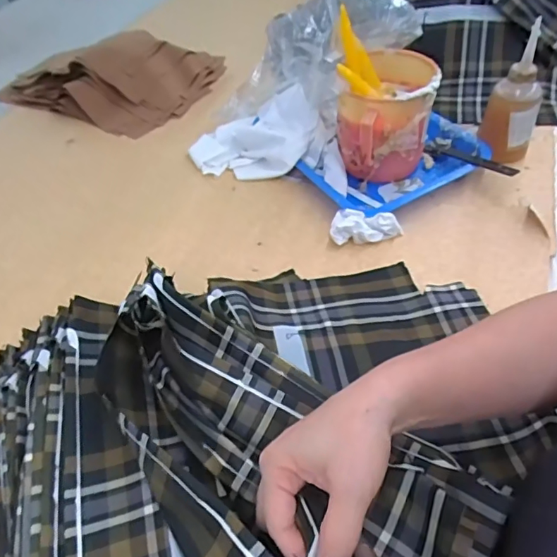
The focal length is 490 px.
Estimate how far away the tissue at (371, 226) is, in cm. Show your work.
Edge pixels: (329, 232), (402, 228)
True size ≈ 8.5 cm
Apparent size = √((402 − 329)² + (232 − 228)²) = 73 px
Depth = focal length × true size ÷ apparent size = 490 × 8.5 ÷ 73 = 57.1 cm
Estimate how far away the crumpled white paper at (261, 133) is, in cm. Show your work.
Edge pixels: (203, 174), (316, 110)
True size ≈ 18.6 cm
Apparent size = √((316 − 203)² + (174 − 110)²) = 130 px
Depth = focal length × true size ÷ apparent size = 490 × 18.6 ÷ 130 = 70.1 cm
